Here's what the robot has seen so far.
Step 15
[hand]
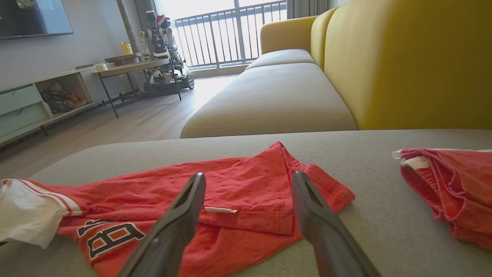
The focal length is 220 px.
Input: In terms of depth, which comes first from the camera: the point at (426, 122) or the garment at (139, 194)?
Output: garment at (139, 194)
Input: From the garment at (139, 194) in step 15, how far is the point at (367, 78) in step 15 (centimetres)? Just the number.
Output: 62.2
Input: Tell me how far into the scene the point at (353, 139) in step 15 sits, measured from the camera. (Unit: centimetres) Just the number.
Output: 39.2
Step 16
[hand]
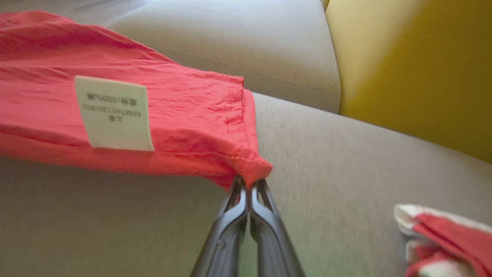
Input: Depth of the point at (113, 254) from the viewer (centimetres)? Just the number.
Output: 12.2
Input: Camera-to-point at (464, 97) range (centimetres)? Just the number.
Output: 35.0
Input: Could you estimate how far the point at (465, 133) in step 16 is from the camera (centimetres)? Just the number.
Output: 37.5
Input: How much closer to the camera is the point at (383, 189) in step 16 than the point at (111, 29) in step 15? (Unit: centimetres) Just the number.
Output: 292.9
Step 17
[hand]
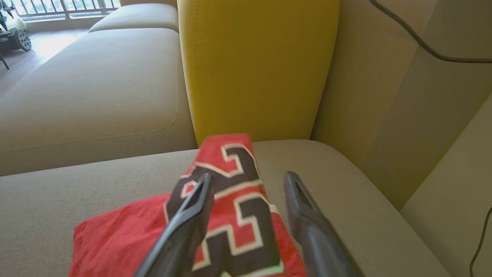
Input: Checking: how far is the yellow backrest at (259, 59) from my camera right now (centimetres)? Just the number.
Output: 44.1
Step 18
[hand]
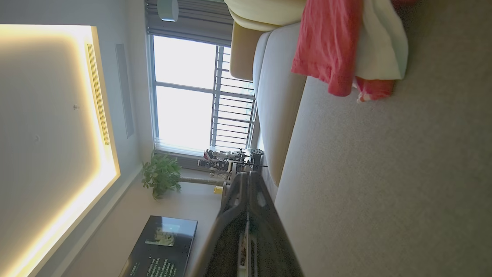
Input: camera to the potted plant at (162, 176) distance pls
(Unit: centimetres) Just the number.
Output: 361.4
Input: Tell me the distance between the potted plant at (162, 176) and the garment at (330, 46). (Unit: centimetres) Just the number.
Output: 379.7
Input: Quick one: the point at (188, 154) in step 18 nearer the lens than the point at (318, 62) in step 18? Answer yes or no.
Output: no
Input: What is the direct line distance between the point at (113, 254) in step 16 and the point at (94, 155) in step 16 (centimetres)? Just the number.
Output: 6.0
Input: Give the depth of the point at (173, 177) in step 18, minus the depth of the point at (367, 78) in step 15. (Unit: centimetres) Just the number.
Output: 315.9
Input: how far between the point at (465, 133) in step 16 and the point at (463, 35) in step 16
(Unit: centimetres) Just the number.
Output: 16.8
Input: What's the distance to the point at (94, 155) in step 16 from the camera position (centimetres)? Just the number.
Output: 12.8
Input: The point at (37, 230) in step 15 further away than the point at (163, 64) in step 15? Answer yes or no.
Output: no
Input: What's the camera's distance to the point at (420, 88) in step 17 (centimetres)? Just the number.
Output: 33.1
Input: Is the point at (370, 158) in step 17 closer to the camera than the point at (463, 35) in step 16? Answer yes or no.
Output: no
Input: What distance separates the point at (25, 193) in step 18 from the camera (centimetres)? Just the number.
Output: 210.1
